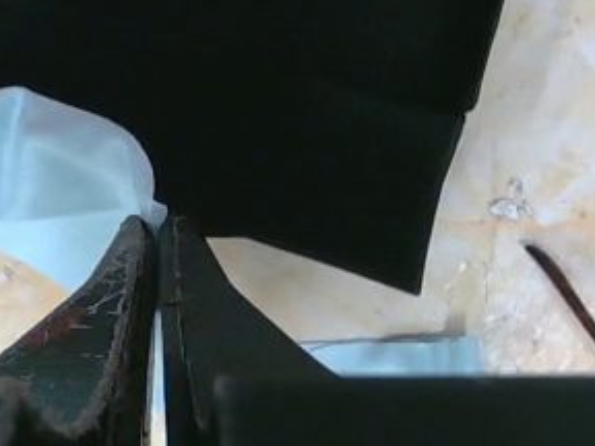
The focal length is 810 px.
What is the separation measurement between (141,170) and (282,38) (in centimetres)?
9.5

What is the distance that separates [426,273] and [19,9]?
144 mm

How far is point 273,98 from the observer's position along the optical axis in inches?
9.18

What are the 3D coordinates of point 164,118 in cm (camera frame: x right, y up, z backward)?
(-4.0, 3.1, -23.6)

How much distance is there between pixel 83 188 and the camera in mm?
153

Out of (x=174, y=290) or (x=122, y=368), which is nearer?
(x=122, y=368)

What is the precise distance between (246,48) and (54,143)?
9.3 centimetres

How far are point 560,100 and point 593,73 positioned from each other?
1.1cm

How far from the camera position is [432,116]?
0.229m

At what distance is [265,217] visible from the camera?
0.738 ft

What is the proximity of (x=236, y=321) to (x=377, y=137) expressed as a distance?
144 millimetres

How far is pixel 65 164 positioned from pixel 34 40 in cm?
10.1

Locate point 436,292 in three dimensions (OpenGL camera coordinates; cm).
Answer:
(3.9, -1.9, -24.1)

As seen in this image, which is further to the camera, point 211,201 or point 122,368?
point 211,201

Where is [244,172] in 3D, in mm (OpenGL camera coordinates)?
(-15, 15, -231)

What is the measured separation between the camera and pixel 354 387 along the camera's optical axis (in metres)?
0.036

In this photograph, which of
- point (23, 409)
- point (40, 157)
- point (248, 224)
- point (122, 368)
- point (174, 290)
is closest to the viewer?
point (23, 409)

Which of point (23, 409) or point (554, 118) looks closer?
point (23, 409)

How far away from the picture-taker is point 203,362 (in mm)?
84

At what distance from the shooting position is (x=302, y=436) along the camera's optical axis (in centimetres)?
3.4

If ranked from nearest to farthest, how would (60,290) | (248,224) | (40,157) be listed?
(40,157)
(248,224)
(60,290)

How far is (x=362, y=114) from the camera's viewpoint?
0.232 m

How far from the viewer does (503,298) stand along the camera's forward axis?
0.786 ft
